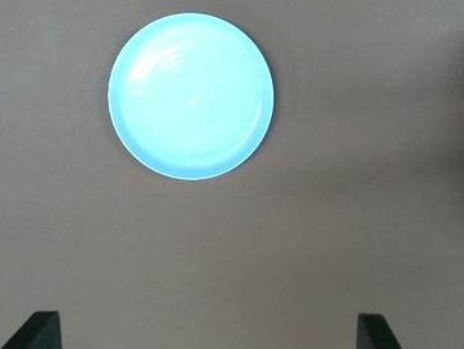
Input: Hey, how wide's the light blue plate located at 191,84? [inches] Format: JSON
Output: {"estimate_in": 7.3}
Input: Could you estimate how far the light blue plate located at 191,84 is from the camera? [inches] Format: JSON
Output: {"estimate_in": 22.4}
